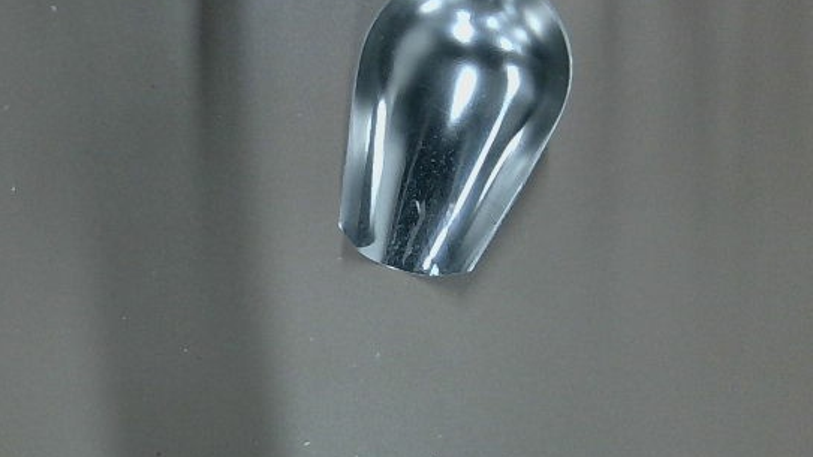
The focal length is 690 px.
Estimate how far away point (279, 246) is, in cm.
36.3
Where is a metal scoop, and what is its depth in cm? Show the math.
Pixel: (461, 86)
Endpoints: (363, 54), (564, 100)
Span in pixels = √((564 - 363)² + (100 - 54)²) = 206 px
True span ≈ 9.8 cm
Distance = focal length × true span / span in pixels = 690 × 9.8 / 206 = 32.8 cm
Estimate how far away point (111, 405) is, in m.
0.370
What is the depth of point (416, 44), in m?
0.328
